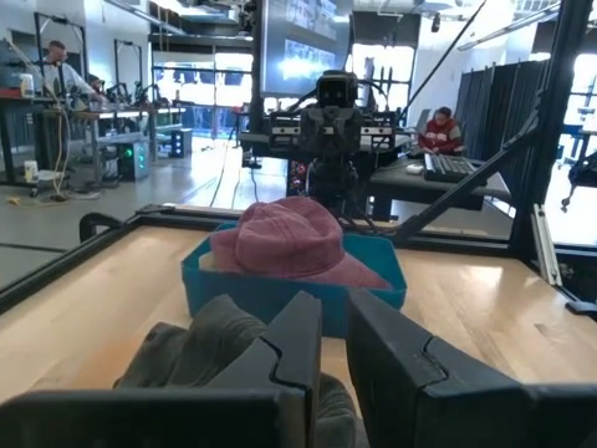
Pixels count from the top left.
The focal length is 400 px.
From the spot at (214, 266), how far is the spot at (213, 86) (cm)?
482.8 cm
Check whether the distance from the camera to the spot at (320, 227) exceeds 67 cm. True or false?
false
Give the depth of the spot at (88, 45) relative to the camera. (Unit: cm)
447.9 cm
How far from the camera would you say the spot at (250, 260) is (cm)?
42.5 cm
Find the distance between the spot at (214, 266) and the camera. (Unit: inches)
17.1 in
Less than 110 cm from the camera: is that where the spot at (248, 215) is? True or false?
true
